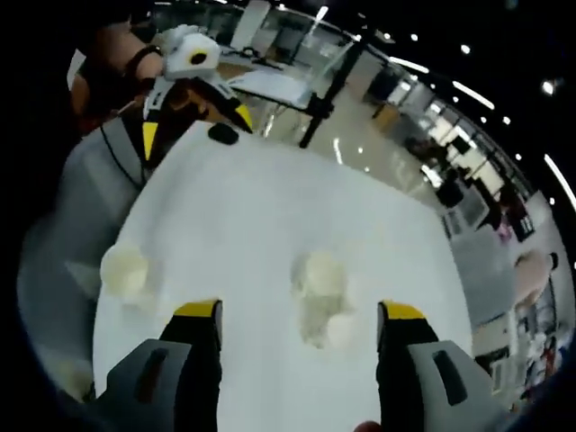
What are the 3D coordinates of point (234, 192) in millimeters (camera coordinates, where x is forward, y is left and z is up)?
(409, 140, 61)

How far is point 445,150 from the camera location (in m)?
3.626

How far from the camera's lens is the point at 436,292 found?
1.647 ft

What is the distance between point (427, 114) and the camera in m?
3.785

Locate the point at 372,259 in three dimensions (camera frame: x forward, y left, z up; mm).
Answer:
(459, -193, -104)

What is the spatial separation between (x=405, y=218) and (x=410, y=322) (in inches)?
27.25

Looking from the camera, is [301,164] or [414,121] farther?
[414,121]

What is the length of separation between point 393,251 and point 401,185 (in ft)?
9.724

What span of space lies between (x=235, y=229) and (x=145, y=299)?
0.219 metres

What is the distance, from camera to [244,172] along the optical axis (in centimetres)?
45.8

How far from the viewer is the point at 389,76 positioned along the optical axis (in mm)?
3937

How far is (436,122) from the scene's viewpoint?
368.6 centimetres

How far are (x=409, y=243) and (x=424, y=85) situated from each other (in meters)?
5.693

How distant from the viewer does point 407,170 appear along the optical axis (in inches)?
140.32

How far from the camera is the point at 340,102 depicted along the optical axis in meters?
4.455

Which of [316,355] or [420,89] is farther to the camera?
[420,89]

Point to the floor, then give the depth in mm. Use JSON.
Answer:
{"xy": [359, 153], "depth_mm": 2974}

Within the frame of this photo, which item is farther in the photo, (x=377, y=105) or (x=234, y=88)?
(x=377, y=105)
